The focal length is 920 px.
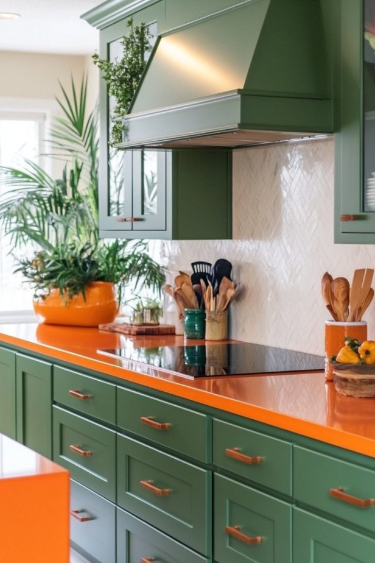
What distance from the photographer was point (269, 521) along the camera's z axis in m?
2.46

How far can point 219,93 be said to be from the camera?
304cm

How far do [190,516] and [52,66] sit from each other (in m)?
3.92

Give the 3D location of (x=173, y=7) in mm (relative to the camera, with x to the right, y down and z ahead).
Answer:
(-55, -1092, 3656)

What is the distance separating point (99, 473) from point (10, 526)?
6.08 feet

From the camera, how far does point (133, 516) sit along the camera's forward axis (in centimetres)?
329

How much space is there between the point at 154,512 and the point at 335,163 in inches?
51.5

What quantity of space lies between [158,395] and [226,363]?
31cm

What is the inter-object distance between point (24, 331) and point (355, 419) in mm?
2468

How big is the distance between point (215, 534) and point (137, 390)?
635 millimetres

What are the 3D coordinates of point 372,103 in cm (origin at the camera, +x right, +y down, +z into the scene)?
(54, -52, 269)

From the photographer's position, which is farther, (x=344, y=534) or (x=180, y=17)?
(x=180, y=17)

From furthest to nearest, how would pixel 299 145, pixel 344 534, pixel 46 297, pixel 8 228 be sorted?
pixel 8 228 > pixel 46 297 > pixel 299 145 > pixel 344 534

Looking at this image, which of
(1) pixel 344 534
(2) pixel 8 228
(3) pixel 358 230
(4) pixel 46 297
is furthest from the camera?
(2) pixel 8 228

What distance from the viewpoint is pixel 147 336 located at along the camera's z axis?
4183 millimetres

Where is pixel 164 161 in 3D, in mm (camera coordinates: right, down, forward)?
(-97, -510, 3893)

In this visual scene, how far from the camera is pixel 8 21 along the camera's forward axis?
16.4ft

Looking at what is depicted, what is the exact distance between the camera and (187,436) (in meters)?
2.85

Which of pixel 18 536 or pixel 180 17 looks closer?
pixel 18 536

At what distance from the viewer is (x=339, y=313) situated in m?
2.94

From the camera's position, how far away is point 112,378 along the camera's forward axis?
3368 mm

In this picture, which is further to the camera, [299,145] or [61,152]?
[61,152]

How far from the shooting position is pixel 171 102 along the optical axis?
3417 mm
